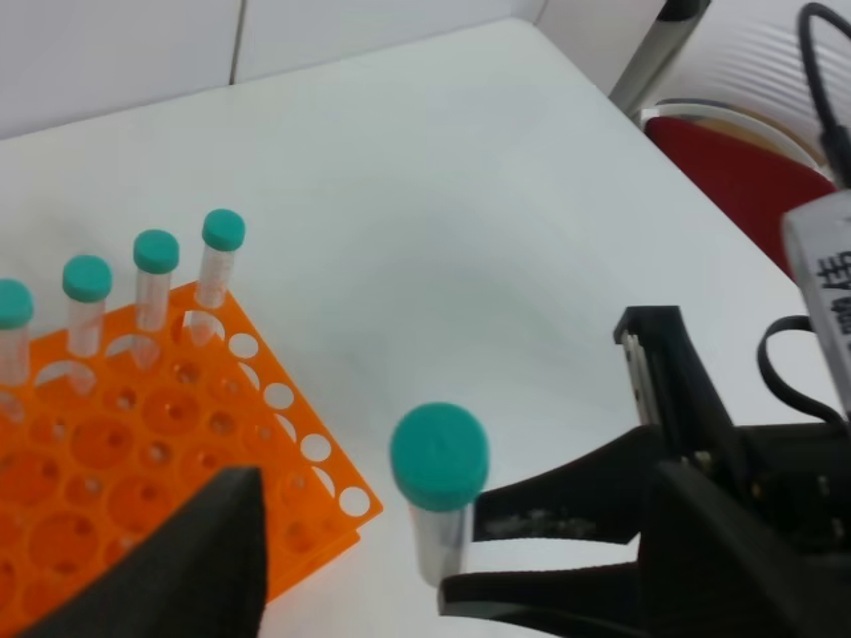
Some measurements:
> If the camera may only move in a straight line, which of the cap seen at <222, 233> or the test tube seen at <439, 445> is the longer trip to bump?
the cap
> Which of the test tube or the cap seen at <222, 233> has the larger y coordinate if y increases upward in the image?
the cap
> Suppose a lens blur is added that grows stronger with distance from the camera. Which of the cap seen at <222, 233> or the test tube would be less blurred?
the test tube
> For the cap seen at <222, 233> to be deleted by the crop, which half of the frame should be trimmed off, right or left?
left
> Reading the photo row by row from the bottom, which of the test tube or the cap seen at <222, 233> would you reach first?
the test tube
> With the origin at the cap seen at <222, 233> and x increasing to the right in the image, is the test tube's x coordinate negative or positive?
positive
